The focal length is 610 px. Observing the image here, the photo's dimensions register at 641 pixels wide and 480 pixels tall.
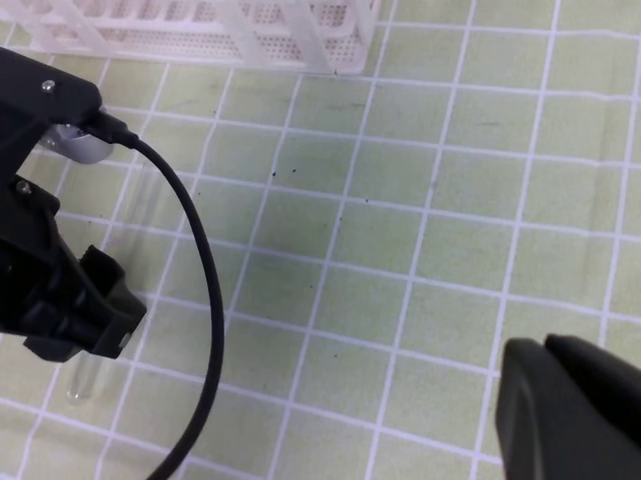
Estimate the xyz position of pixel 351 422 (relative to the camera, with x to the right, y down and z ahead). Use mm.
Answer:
(21, 83, 307)

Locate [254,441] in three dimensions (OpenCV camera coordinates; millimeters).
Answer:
(-28, 95, 316)

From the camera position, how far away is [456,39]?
1.179ft

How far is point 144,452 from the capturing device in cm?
32.8

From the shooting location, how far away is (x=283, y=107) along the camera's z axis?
374 millimetres

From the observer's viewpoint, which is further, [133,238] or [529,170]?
[133,238]

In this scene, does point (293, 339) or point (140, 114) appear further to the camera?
point (140, 114)

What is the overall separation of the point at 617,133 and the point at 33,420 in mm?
355

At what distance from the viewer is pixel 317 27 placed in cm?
33.2

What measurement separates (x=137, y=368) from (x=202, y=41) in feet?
0.67

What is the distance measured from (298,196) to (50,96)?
0.15 metres

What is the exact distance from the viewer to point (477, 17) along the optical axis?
36.1 centimetres

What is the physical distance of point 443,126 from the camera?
345 mm

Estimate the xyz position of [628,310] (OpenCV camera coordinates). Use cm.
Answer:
(15.1, 2.5, 29.2)

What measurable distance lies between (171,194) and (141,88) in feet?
0.28

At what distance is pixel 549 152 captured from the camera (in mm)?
325

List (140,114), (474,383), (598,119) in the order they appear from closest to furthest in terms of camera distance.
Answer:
(474,383), (598,119), (140,114)

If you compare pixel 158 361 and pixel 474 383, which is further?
pixel 158 361

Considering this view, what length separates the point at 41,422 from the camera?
0.35 metres

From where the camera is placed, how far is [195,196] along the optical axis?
0.37m

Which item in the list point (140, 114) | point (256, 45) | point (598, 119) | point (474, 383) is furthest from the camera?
point (140, 114)

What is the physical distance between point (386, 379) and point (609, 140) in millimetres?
170

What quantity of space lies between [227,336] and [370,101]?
0.526 feet
